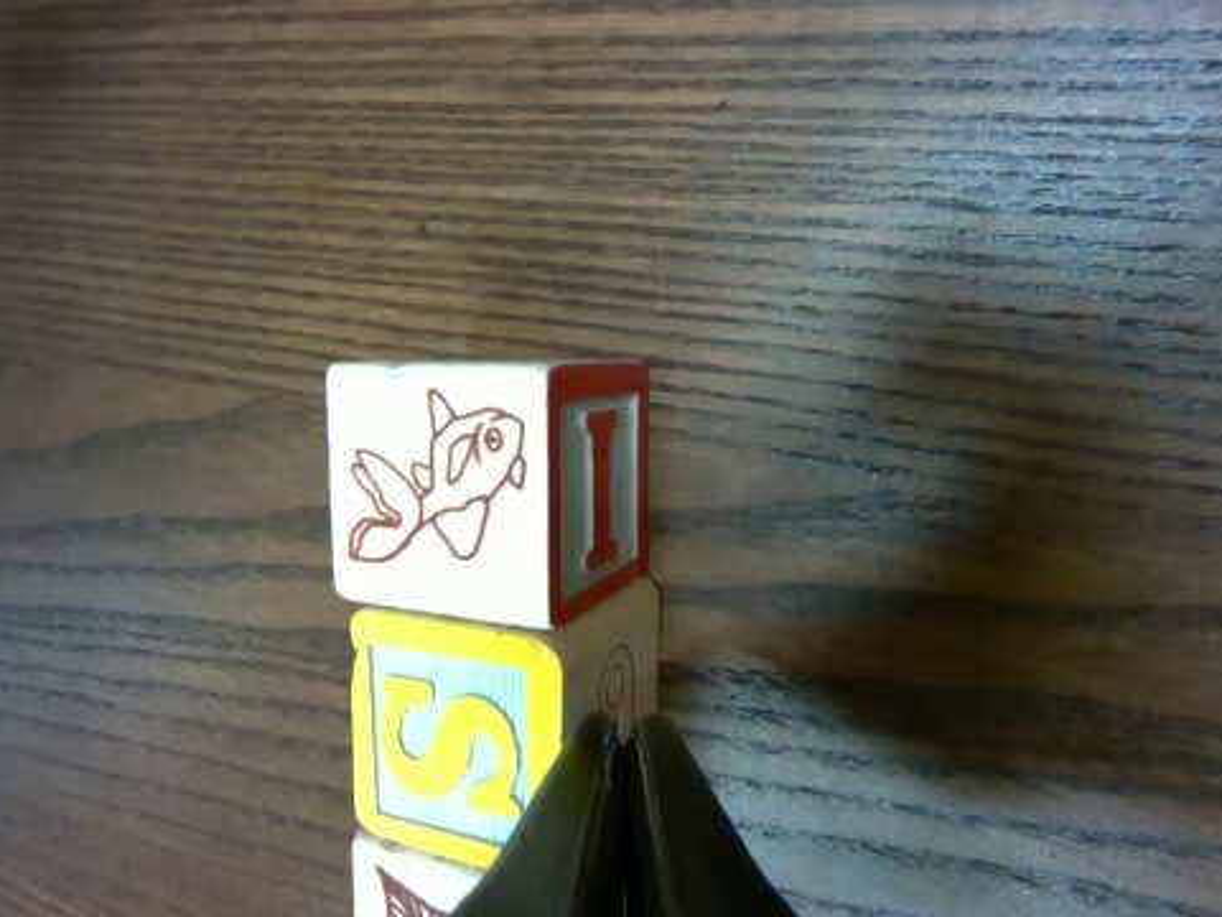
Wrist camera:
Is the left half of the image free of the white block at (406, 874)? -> no
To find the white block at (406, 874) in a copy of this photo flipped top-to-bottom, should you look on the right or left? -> left
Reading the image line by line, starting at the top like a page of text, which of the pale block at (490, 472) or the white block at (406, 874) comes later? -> the white block
